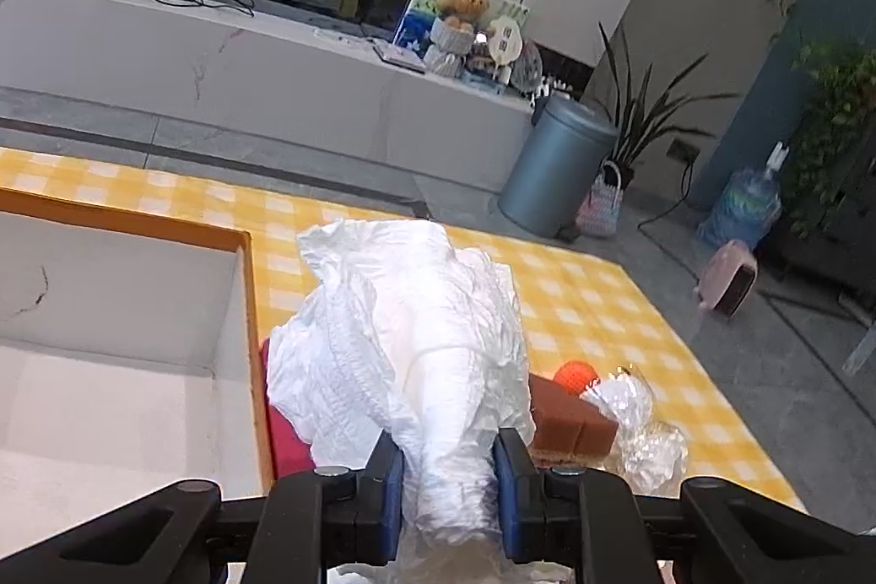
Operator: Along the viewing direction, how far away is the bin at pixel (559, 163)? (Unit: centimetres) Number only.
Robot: 186.4
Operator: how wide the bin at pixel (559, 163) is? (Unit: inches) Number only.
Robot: 9.5
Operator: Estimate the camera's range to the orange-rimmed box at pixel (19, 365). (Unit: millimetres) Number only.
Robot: 324
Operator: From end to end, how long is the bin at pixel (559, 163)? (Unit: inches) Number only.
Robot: 16.8
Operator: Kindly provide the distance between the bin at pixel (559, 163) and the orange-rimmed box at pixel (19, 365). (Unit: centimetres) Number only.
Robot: 170.8
